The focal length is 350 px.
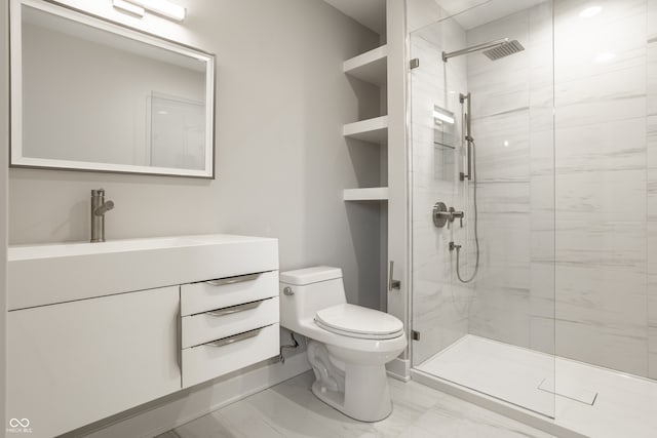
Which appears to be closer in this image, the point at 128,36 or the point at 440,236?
the point at 128,36

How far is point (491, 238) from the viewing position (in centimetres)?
208

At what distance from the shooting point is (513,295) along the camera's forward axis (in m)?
2.02

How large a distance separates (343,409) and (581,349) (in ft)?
5.65

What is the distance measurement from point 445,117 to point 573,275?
142cm

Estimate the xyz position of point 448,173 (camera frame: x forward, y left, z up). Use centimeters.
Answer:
(218, -74, 28)

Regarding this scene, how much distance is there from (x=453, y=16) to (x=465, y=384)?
7.05 ft

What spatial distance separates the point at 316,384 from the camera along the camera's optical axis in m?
2.05

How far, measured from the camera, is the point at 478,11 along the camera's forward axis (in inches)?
78.5

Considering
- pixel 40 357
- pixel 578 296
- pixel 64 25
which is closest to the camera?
pixel 40 357

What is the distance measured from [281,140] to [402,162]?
77cm

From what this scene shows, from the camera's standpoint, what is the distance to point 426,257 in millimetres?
2238

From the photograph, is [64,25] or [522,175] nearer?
[64,25]

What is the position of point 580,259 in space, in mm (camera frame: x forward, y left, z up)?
(2389, -1714, -272)

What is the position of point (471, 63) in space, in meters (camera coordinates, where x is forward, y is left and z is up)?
(2.05, -0.84, 0.91)

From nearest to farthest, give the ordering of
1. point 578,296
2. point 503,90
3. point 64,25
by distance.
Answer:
1. point 64,25
2. point 503,90
3. point 578,296

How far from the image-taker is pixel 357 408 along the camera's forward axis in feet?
5.73

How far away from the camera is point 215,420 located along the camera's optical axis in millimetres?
1739

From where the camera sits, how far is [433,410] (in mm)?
1826

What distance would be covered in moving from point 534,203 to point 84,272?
2159 millimetres

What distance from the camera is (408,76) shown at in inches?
87.8

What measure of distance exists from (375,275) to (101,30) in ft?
7.55

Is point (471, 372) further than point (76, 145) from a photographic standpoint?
Yes
